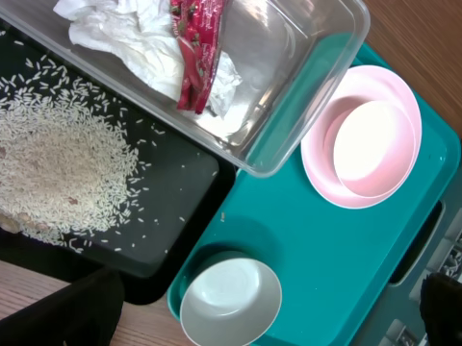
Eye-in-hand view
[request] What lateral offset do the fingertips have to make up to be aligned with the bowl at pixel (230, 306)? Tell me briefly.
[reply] About 57 mm left.
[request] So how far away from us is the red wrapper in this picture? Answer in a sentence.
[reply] It's roughly 283 mm from the lens.
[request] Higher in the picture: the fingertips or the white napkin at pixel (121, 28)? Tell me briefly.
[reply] The white napkin at pixel (121, 28) is higher in the picture.
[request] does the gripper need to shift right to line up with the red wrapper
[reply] no
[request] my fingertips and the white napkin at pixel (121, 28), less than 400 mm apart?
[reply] yes
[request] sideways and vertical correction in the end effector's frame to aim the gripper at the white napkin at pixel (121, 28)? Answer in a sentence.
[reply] Shift 135 mm left and 67 mm up.
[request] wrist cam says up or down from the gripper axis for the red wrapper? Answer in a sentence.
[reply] I'd say up.
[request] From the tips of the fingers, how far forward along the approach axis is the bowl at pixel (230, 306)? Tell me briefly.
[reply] Something like 222 mm.
